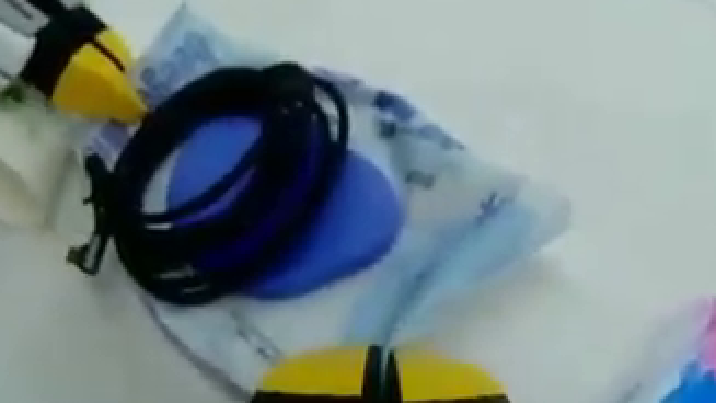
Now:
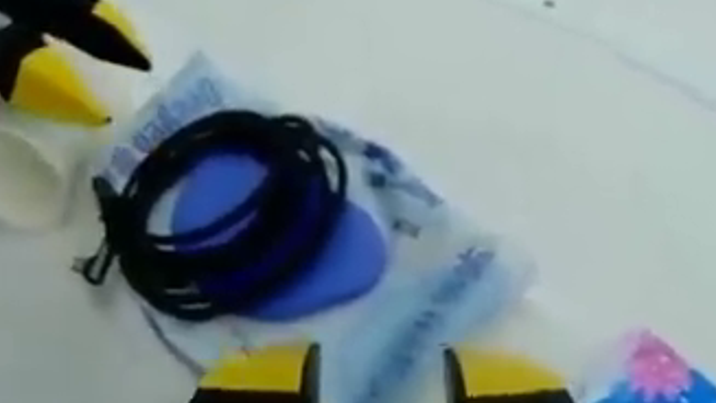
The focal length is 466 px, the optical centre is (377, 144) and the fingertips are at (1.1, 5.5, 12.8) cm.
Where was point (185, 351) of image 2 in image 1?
[181, 338]
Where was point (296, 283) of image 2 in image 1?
[298, 252]
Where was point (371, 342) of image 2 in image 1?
[384, 313]
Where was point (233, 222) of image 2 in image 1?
[224, 190]
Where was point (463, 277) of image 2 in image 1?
[485, 227]
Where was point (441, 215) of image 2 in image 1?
[457, 159]
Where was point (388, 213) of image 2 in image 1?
[400, 165]
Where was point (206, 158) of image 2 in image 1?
[201, 124]
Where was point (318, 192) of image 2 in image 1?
[318, 147]
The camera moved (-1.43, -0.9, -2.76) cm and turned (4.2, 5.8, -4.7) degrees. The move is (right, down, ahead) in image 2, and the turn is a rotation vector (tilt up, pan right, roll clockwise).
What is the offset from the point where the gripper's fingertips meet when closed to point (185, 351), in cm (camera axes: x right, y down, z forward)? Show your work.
In image 1: (181, 338)
Lens distortion: significant, but it mostly cancels in the depth
Without the rotation = (181, 338) rotated by (-4.2, -5.8, 4.7) degrees = (96, 371)
Parallax in x = 96 - 185 = -89 px
Pixels from centre = 96 - 377 = -281 px
Depth = (focal length * move right - pixels from centre * move ahead) / parallax = (466 * (-1.43) - (-281) * (-2.76)) / (-89) = (-666.38 - 775.56) / (-89) = -1441.94 / (-89) = 16.2 cm
Right of the camera ≈ -7.7 cm
Down from the camera ≈ 8.3 cm
From the fingertips = (right, down, depth) - fingertips = (-7.7, 8.3, 16.2) - (1.1, 5.5, 12.8) = (-8.8, 2.8, 3.4) cm
If I closed now, would that point be between the fingertips? no
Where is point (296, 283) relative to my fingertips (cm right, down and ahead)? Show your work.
In image 1: (298, 252)
Lens distortion: small
Without the rotation = (298, 252) rotated by (-4.2, -5.8, 4.7) degrees = (236, 283)
Parallax in x = 236 - 296 = -60 px
Pixels from centre = 236 - 377 = -141 px
Depth = (focal length * move right - pixels from centre * move ahead) / parallax = (466 * (-1.43) - (-141) * (-2.76)) / (-60) = (-666.38 - 389.16) / (-60) = -1055.54 / (-60) = 17.6 cm
Right of the camera ≈ -3.2 cm
Down from the camera ≈ 5.5 cm
From the fingertips = (right, down, depth) - fingertips = (-3.2, 5.5, 17.6) - (1.1, 5.5, 12.8) = (-4.3, 0.0, 4.8) cm
If I closed now, would that point be between the fingertips? no
